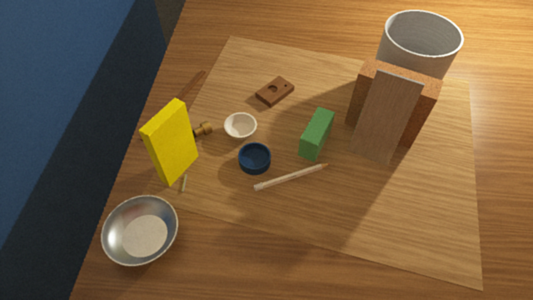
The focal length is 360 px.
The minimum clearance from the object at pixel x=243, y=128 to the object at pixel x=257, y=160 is 14mm.
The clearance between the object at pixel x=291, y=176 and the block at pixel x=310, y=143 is 9mm.
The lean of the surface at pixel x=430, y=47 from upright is 1 degree.
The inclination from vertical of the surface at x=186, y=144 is 0 degrees.
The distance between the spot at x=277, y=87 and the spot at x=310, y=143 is 176mm.
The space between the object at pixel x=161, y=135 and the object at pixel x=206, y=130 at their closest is 15mm.
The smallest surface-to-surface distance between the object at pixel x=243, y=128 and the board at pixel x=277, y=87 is 54mm.
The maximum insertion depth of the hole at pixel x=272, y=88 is 7mm.
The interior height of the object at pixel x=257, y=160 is 15mm.
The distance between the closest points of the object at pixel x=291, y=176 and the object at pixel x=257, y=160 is 20mm.
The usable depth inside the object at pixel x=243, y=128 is 17mm.
